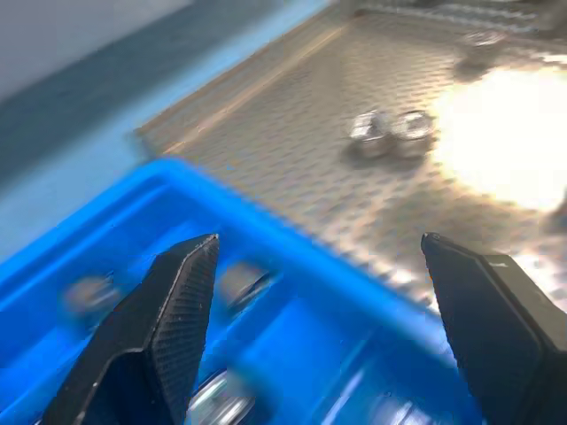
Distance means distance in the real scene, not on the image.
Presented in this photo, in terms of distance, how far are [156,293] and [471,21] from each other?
0.501m

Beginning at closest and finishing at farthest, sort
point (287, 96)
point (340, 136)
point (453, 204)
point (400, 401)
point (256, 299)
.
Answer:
1. point (400, 401)
2. point (256, 299)
3. point (453, 204)
4. point (340, 136)
5. point (287, 96)

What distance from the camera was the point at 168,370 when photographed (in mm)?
67

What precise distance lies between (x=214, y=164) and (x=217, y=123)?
0.066 meters

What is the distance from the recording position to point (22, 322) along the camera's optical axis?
208mm

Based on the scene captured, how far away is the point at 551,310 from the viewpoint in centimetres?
6.5

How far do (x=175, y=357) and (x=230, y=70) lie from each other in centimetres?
37.5

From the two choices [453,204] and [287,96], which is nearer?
[453,204]

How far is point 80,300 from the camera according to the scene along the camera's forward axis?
21.3 cm

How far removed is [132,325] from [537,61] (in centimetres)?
44.6

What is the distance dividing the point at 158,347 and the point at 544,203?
27.7 centimetres

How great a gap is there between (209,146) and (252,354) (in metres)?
0.224

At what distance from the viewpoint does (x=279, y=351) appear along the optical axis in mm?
185

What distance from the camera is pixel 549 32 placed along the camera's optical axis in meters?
0.375

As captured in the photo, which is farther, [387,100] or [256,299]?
[387,100]

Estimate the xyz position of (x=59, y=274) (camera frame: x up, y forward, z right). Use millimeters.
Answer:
(-38, 221, -145)

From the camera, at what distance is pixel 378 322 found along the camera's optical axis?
16.6cm

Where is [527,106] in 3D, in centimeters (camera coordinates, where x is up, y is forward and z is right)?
(10.3, 31.8, 22.6)

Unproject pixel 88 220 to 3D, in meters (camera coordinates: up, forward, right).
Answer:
(-0.003, 0.232, -0.132)

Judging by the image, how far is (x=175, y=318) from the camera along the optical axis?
0.232 feet

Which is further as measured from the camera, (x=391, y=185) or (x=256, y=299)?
(x=391, y=185)

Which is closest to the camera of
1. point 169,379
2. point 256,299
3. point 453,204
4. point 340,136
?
point 169,379

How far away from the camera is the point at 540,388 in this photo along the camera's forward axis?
0.198 feet
